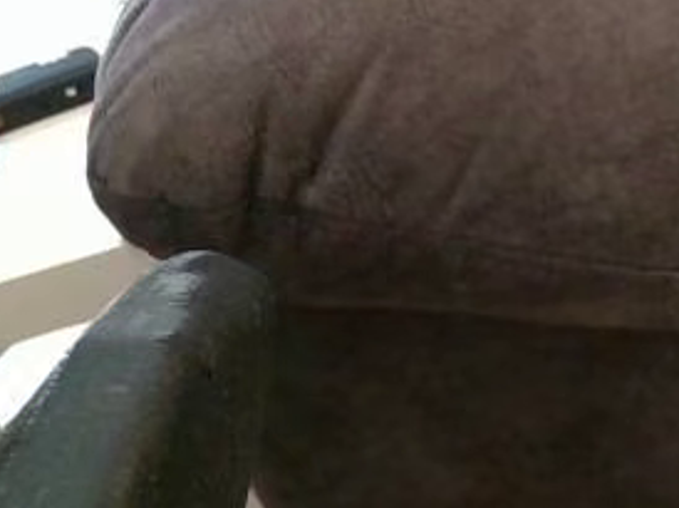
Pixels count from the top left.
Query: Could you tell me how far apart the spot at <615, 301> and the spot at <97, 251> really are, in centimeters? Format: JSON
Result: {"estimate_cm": 42.4}
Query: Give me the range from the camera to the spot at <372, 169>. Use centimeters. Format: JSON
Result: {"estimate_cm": 26.3}
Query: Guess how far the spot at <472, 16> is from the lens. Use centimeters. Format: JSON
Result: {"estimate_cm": 25.9}
